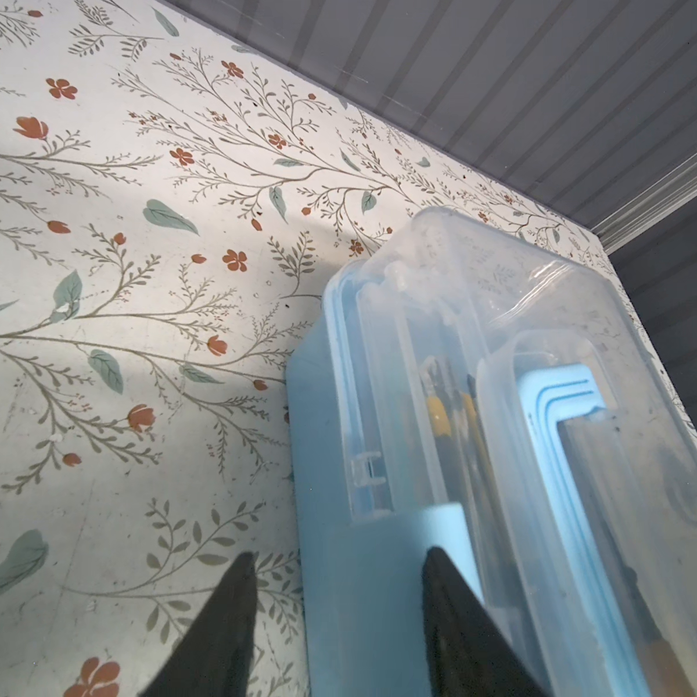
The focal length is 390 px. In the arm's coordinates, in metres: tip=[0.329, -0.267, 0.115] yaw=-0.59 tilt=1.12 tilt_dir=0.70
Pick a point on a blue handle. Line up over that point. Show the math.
Blue handle: pixel (561, 395)
Where the gripper would land: (219, 597)
Gap right in the image ≈ 0.078 m
Gap up in the image ≈ 0.053 m
Image right, in the arm's axes = (cos(yaw), sin(yaw)) = (cos(-0.59), sin(-0.59)) = (0.831, -0.556)
Image up, in the arm's axes = (-sin(yaw), cos(yaw)) = (0.556, 0.831)
Move = gap right × image right + gap up × image up = 0.078 × (0.831, -0.556) + 0.053 × (0.556, 0.831) = (0.094, 0.001) m
Goal = tip + move = (0.329, -0.267) + (0.094, 0.001) = (0.423, -0.266) m
Length of the move = √(0.094² + 0.001²) = 0.094 m
Lined up before the move (within 0.02 m)? 0.094 ≥ 0.02, so no
